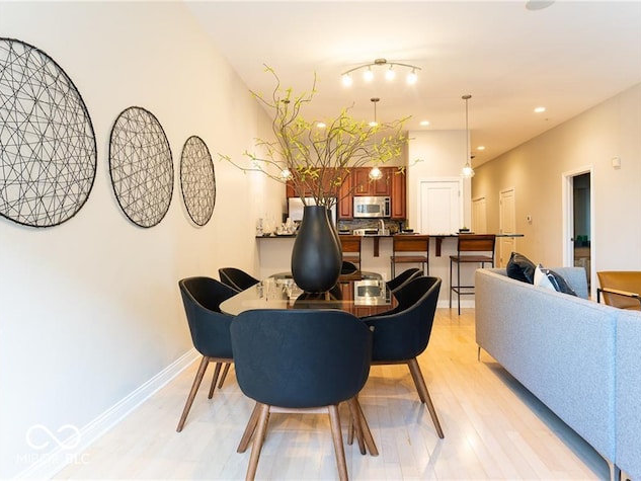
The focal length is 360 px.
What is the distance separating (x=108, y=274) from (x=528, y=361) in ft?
8.20

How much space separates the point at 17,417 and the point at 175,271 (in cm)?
140

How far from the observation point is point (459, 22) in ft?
10.2

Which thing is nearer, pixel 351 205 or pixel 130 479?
pixel 130 479

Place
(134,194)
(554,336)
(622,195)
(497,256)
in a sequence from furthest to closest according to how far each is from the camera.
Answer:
(497,256), (622,195), (134,194), (554,336)

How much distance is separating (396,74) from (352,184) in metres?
3.29

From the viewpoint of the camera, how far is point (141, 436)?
1924 millimetres

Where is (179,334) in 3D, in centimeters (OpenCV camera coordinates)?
(-113, 75, 287)

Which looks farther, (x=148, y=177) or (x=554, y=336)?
(x=148, y=177)

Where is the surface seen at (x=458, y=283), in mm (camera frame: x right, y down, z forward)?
(1853, 572, 4821)

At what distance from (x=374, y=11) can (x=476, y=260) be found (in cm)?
323

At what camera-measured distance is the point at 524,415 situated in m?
2.10

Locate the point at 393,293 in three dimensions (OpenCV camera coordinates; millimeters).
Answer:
(491, 354, 2411)

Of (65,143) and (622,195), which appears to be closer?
(65,143)

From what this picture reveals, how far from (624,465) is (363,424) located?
1.04 meters

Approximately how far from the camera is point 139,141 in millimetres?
2344

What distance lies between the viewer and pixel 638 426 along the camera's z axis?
132 centimetres

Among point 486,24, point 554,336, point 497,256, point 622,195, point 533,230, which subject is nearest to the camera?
point 554,336

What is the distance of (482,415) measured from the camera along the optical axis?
2114 mm

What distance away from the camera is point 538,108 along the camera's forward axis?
5.23 m

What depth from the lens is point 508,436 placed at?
6.19ft

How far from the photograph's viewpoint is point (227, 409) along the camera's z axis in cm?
222

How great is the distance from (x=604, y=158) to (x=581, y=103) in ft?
2.73
